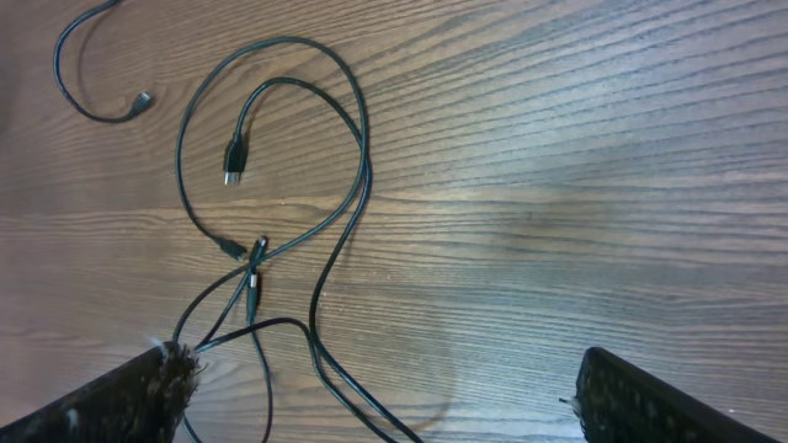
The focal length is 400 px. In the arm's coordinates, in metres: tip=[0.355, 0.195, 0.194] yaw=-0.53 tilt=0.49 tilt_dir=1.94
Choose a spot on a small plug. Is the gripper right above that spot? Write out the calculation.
Small plug: at (237, 147)
Spot straight below the gripper: (503, 234)
Offset right in the picture ~ -0.231 m
Offset up in the picture ~ 0.063 m
Picture right, in the arm's axes = (cos(yaw), sin(yaw)) = (cos(-0.53), sin(-0.53)) = (0.863, -0.506)
Picture up, in the arm's axes = (-sin(yaw), cos(yaw)) = (0.506, 0.863)
Move = offset right * picture right + offset up * picture up = -0.231 * (0.863, -0.506) + 0.063 * (0.506, 0.863) = (-0.167, 0.171) m
Goal = tip + move = (0.355, 0.195) + (-0.167, 0.171) = (0.188, 0.366) m
Length of the move = sqrt((-0.167)**2 + 0.171**2) = 0.239 m
Lined up (within 0.02 m)? 0.239 >= 0.02, so no
